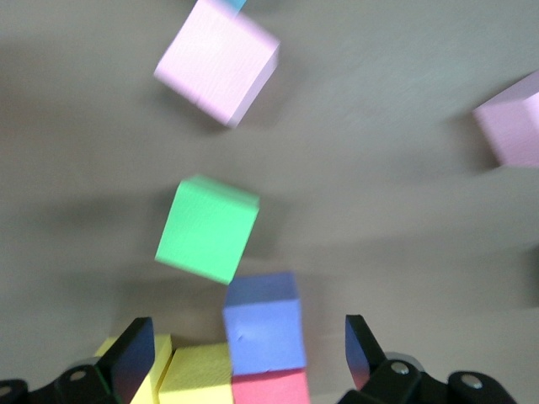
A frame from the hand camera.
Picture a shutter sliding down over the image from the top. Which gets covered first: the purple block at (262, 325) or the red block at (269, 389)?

The purple block.

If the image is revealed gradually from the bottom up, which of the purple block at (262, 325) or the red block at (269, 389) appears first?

The red block.

